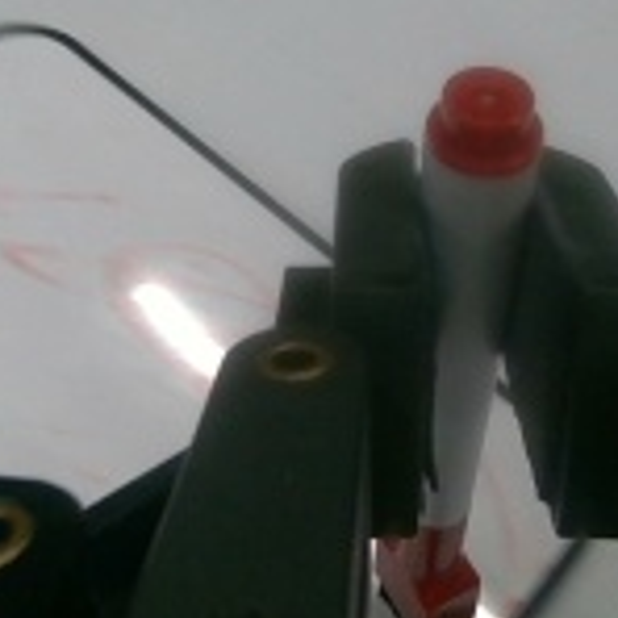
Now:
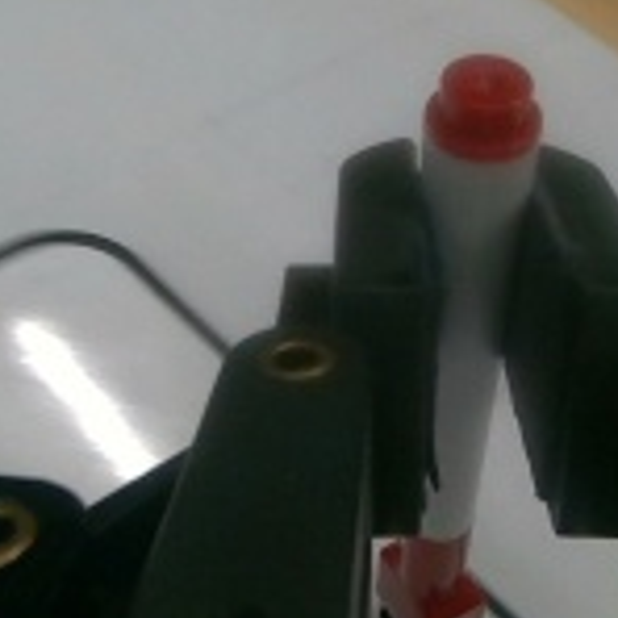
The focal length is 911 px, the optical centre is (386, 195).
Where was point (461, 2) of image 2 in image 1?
out of view
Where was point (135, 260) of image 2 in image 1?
[77, 46]
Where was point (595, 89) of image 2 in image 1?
out of view
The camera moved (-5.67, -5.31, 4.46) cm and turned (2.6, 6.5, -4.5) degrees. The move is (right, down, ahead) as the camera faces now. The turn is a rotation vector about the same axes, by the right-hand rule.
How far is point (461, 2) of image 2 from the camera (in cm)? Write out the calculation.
Match in image 1: out of view, so can't triangulate
Estimated depth ≈ 32.4 cm
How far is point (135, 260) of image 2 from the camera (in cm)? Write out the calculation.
Match in image 1: (77, 46)
Lens distortion: small
With the camera's turn undone = (77, 46) rotated by (-2.6, -6.5, 4.5) degrees = (-29, 54)
Parallax in y = 54 − 260 = -206 px
Pixels from centre = 54 − 195 = -141 px
Depth = (focal length × move down − pixels from centre × move ahead) ÷ parallax = (911 × (-5.31) − (-141) × 4.46) ÷ (-206) = (-4837.41 − (-628.86)) ÷ (-206) = -4208.55 ÷ (-206) = 20.4 cm
